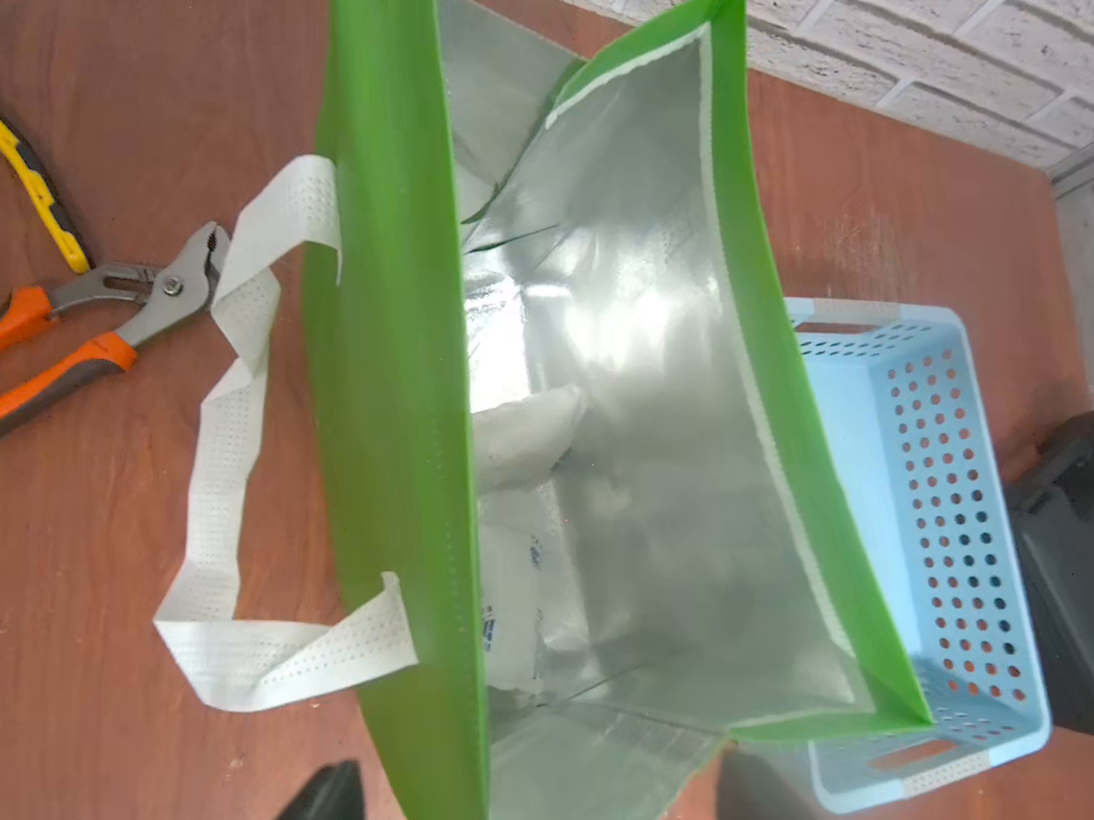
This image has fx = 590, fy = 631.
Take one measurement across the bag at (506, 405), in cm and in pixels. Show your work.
Real span ≈ 23.2 cm
Opposite edges: (191, 485), (792, 334)
Apparent span = √((792 - 191)² + (485 - 334)²) = 620 px
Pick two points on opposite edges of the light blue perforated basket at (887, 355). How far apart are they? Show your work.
Real span ≈ 31.9 cm
Opposite edges: (906, 797), (928, 307)
Apparent span = √((928 - 906)² + (797 - 307)²) = 490 px
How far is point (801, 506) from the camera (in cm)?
21.9
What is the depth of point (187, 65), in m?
0.38
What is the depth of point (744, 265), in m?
0.23
